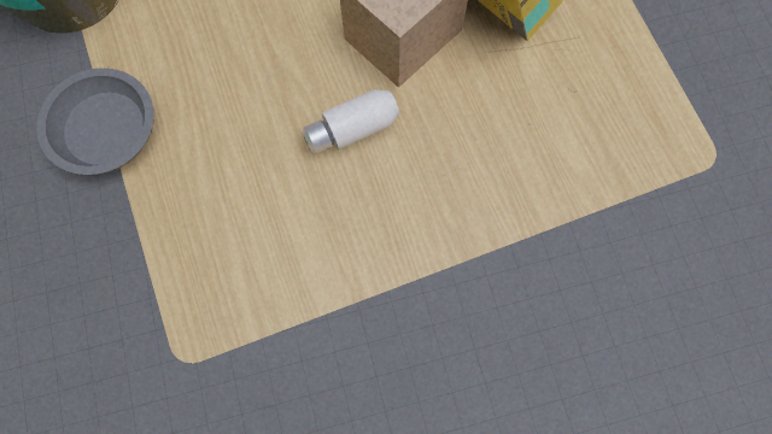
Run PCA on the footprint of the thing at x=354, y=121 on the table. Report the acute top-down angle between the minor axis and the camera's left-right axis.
approximately 65°
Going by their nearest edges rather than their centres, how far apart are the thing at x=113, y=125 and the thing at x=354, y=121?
approximately 3 in
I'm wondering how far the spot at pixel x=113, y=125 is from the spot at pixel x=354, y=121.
approximately 5 in
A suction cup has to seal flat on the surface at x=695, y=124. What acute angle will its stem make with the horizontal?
approximately 89°
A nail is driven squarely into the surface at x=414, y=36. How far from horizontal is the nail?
approximately 0°
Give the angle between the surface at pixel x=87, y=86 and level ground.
approximately 65°
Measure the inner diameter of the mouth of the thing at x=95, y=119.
approximately 2 in
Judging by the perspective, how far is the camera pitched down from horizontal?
approximately 74°
